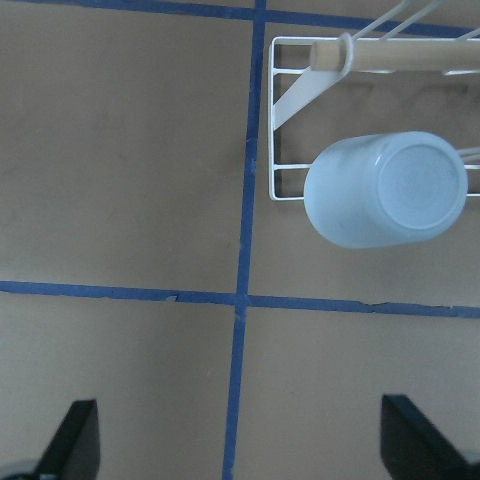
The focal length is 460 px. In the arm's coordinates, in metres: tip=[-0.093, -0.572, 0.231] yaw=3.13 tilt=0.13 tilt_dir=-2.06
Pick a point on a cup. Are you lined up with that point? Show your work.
Cup: at (390, 189)
Where the gripper would land: (202, 313)
Gap right in the image: about 0.091 m
Gap up in the image: about 0.083 m
Image right, in the arm's axes = (cos(yaw), sin(yaw)) = (cos(3.13), sin(3.13)) = (-1.000, 0.012)
Image up, in the arm's axes = (-sin(yaw), cos(yaw)) = (-0.012, -1.000)
Move = gap right * image right + gap up * image up = 0.091 * (-1.000, 0.012) + 0.083 * (-0.012, -1.000) = (-0.092, -0.082) m
Target = tip + move = (-0.093, -0.572) + (-0.092, -0.082) = (-0.185, -0.654) m
Length of the move = sqrt((-0.092)^2 + (-0.082)^2) = 0.123 m
Lined up (within 0.02 m)? 0.123 >= 0.02, so no
